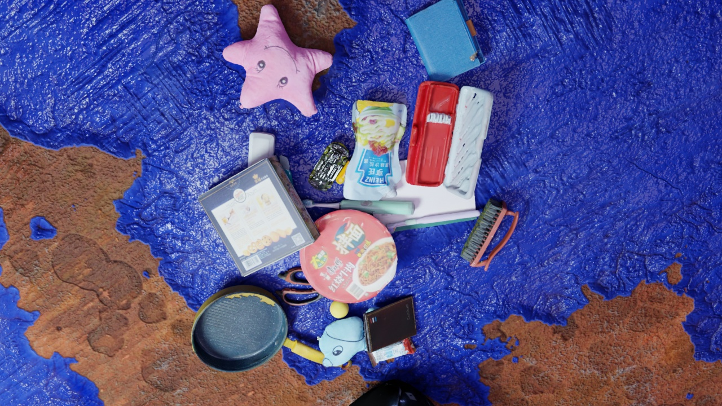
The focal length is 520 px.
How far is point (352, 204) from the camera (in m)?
1.016
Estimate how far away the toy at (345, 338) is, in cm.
110.9
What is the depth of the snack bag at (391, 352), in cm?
115.0
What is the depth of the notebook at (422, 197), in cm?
103.7
